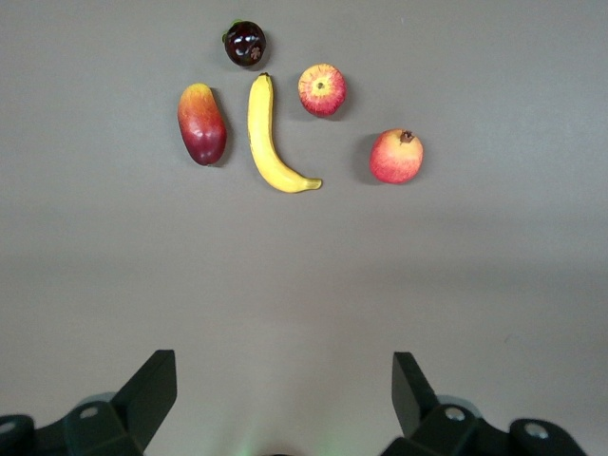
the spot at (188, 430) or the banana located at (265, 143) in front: the banana located at (265, 143)
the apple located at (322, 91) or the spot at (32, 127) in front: the apple located at (322, 91)
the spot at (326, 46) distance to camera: 0.561 metres
